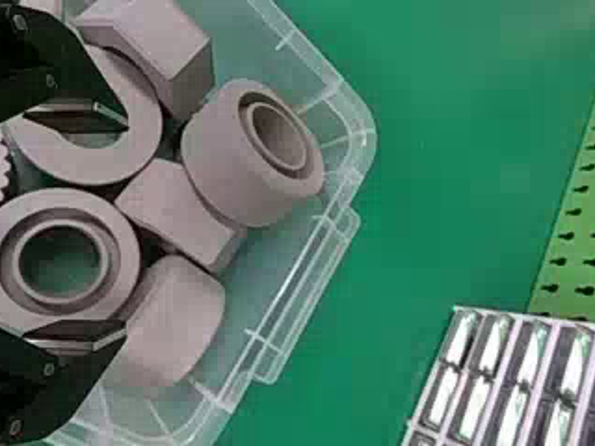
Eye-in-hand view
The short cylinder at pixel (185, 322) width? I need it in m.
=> Looks like 0.051 metres.
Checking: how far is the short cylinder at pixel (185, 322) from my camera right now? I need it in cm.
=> The short cylinder at pixel (185, 322) sits about 26.3 centimetres away.
